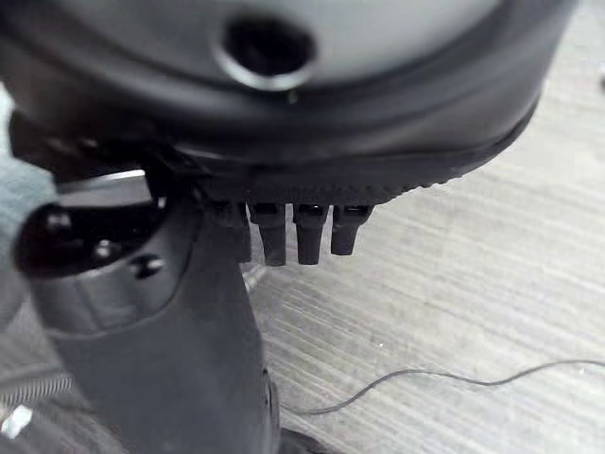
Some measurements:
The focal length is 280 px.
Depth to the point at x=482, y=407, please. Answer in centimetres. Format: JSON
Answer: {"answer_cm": 55.4}
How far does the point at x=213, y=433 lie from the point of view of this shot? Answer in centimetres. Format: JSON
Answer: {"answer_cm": 8.3}
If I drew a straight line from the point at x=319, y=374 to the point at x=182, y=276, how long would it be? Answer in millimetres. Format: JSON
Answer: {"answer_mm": 615}
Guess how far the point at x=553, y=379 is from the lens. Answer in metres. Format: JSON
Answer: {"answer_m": 0.562}
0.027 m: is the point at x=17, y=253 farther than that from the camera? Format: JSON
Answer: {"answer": true}
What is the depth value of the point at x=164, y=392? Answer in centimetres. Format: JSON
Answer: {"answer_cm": 6.8}
